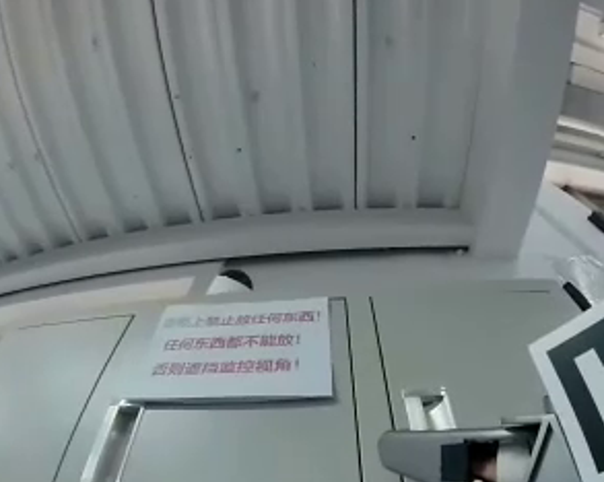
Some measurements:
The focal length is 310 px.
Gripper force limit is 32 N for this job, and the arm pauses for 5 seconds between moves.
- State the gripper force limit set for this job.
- The gripper force limit is 32 N.
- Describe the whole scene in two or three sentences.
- The camera looks up at grey-green cabinet doors with metal handles, and a white sheet printed with reddish Chinese text is in front of them. Above is a pale, ribbed ceiling, and a small black and white device peeks over the top of the cabinets. Part of a black and white marker panel shows at the right edge.
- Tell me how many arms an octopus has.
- An octopus has eight arms.
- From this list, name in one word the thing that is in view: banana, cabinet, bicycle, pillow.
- Cabinet
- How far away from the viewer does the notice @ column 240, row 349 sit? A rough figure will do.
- ~12 inches
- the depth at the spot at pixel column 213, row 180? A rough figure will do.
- ~56 inches
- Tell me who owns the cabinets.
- Can't tell from the photo.
